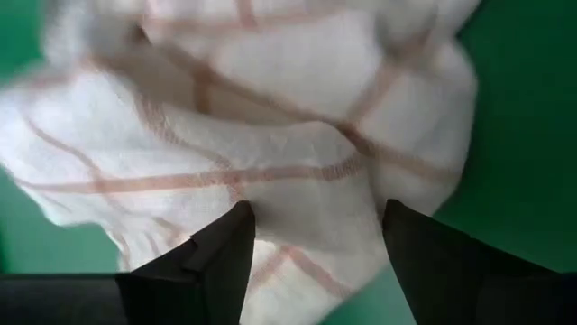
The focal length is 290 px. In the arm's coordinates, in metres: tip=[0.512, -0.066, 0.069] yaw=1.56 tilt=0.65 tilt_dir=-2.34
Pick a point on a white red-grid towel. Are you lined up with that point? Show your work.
White red-grid towel: pixel (285, 104)
Going straight down, the gripper lands at: (318, 216)
Offset right in the image: about -0.014 m
Offset up in the image: about 0.046 m
Image right, in the arm's axes = (cos(yaw), sin(yaw)) = (cos(1.56), sin(1.56)) = (0.011, 1.000)
Image up, in the arm's axes = (-sin(yaw), cos(yaw)) = (-1.000, 0.011)
Move = offset right * image right + offset up * image up = -0.014 * (0.011, 1.000) + 0.046 * (-1.000, 0.011) = (-0.046, -0.013) m
Target = tip + move = (0.512, -0.066) + (-0.046, -0.013) = (0.466, -0.079) m
Distance to move = sqrt((-0.046)^2 + (-0.013)^2) = 0.048 m
Lined up (within 0.02 m)? 0.048 >= 0.02, so no
